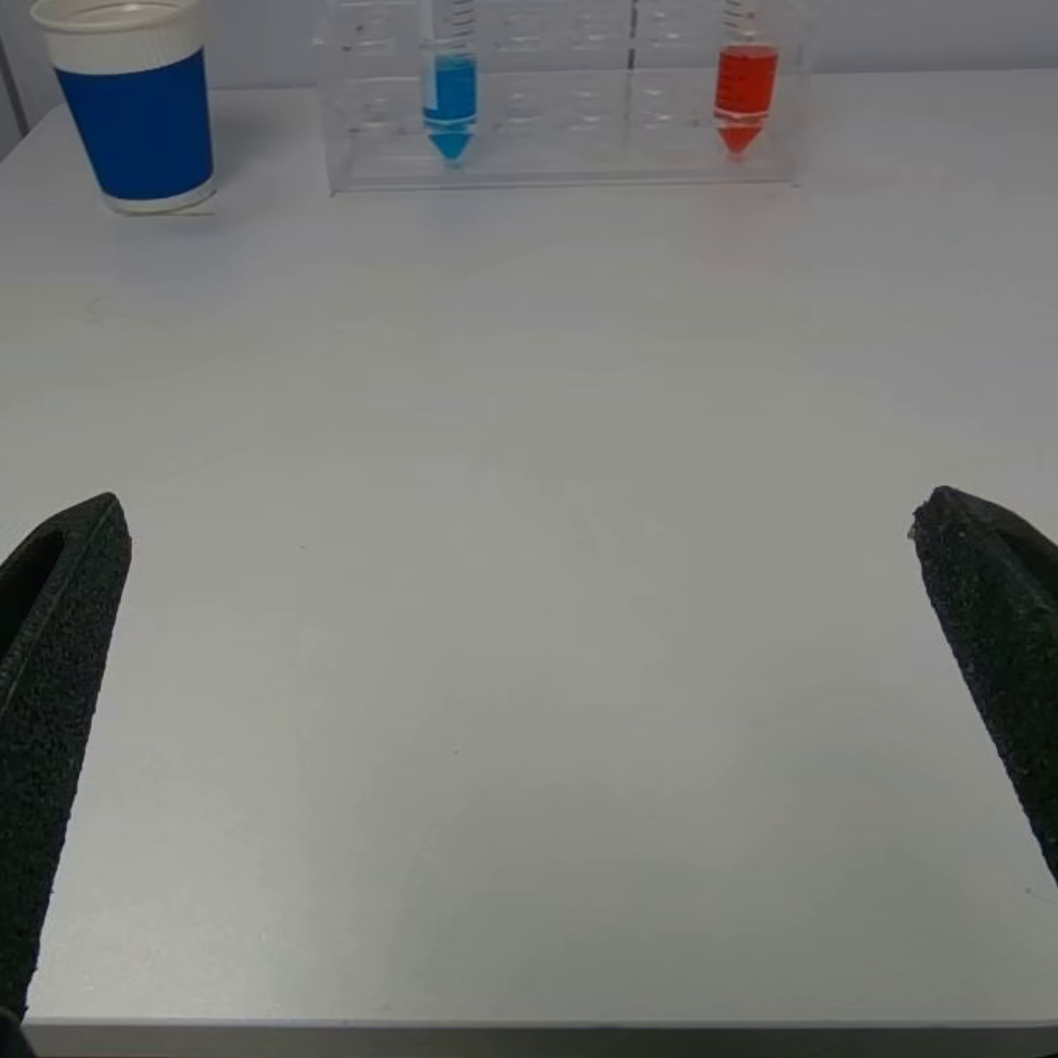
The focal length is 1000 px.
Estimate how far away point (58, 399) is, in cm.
38.3
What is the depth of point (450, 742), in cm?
25.8
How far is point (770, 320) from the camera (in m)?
0.40
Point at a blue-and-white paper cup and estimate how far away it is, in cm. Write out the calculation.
Pixel: (124, 114)
Edges: (71, 108), (208, 97)
Apparent size = √((208 - 71)² + (108 - 97)²) = 137 px
Real size ≈ 6.3 cm
Distance = focal length · real size / apparent size = 1000 · 6.3 / 137 = 46.0 cm
